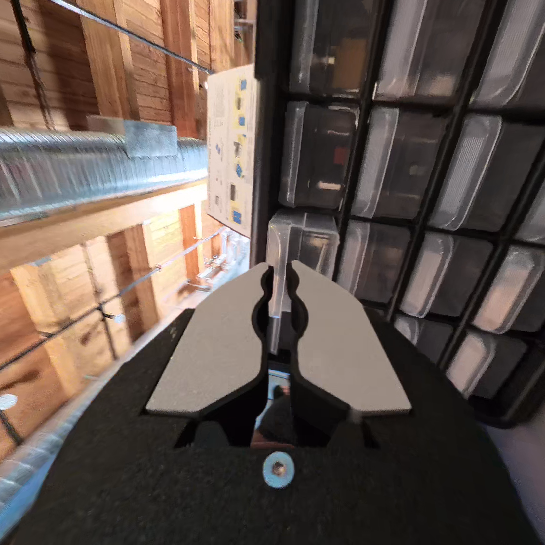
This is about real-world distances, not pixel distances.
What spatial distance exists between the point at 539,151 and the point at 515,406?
16.0cm

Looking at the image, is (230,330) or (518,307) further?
(518,307)

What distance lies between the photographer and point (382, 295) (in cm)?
18.2

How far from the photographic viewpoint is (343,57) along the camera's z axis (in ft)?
0.46

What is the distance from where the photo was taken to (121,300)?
142.82 inches

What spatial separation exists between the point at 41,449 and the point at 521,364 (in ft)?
10.57

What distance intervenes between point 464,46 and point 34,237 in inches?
99.64

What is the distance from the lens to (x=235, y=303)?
9.7 cm

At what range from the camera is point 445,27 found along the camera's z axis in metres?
0.13

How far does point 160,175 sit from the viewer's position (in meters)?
2.66

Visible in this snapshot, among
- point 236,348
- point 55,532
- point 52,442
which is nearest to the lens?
point 55,532

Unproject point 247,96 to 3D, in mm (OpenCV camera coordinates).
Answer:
(-40, -294, 469)

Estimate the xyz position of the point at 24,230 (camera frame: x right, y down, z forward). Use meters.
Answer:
(-1.692, -0.272, 1.918)

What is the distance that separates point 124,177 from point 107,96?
1.25 m

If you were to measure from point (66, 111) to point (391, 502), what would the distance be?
11.659ft

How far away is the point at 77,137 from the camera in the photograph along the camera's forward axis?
1.90 meters

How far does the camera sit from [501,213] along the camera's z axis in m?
0.15

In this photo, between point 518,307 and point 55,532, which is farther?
point 518,307

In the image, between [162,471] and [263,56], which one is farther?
[263,56]

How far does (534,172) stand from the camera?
134 millimetres

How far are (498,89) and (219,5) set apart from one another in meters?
5.82

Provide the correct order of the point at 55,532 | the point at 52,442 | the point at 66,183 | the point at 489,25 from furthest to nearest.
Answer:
the point at 52,442, the point at 66,183, the point at 489,25, the point at 55,532

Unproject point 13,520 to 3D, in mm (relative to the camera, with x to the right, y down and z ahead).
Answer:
(-1943, 1881, 1993)
